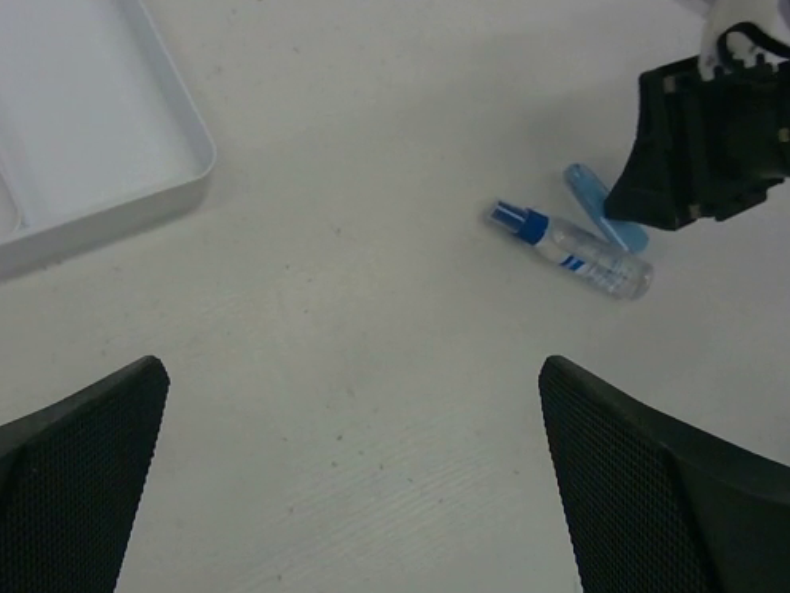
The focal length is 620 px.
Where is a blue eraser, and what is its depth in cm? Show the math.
Pixel: (586, 185)
Opposite edges: (567, 167), (639, 250)
Size in pixels = √((639 - 567)² + (250 - 167)²) = 110 px
Actual size ≈ 8.5 cm
Distance = focal length × actual size / size in pixels = 620 × 8.5 / 110 = 47.9 cm
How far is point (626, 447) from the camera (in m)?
0.104
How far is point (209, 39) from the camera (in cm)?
42.0
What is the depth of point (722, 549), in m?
0.078
